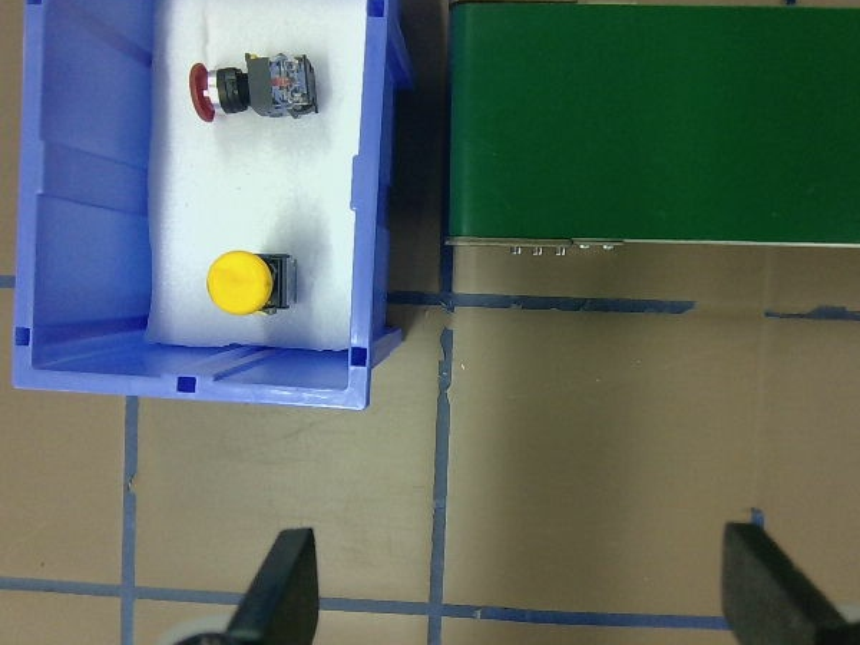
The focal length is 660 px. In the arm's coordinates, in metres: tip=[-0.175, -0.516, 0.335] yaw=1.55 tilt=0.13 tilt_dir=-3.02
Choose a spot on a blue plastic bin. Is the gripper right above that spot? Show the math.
Blue plastic bin: pixel (83, 273)
Spot straight below the gripper: (491, 385)
Error right in the image ~ -0.251 m
Error up in the image ~ 0.084 m
Image right, in the arm's axes = (cos(yaw), sin(yaw)) = (cos(1.55), sin(1.55)) = (0.021, 1.000)
Image up, in the arm's axes = (-sin(yaw), cos(yaw)) = (-1.000, 0.021)
Move = error right * image right + error up * image up = -0.251 * (0.021, 1.000) + 0.084 * (-1.000, 0.021) = (-0.089, -0.249) m
Goal = tip + move = (-0.175, -0.516) + (-0.089, -0.249) = (-0.264, -0.765) m
Length of the move = sqrt((-0.089)**2 + (-0.249)**2) = 0.264 m
Lined up (within 0.02 m)? 0.264 >= 0.02, so no
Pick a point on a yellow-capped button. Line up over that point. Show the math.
Yellow-capped button: pixel (240, 280)
Spot straight below the gripper: (491, 385)
Error right in the image ~ -0.148 m
Error up in the image ~ 0.077 m
Image right, in the arm's axes = (cos(yaw), sin(yaw)) = (cos(1.55), sin(1.55)) = (0.021, 1.000)
Image up, in the arm's axes = (-sin(yaw), cos(yaw)) = (-1.000, 0.021)
Move = error right * image right + error up * image up = -0.148 * (0.021, 1.000) + 0.077 * (-1.000, 0.021) = (-0.080, -0.146) m
Goal = tip + move = (-0.175, -0.516) + (-0.080, -0.146) = (-0.255, -0.662) m
Length of the move = sqrt((-0.080)**2 + (-0.146)**2) = 0.166 m
Lined up already (within 0.02 m)? 0.166 >= 0.02, so no
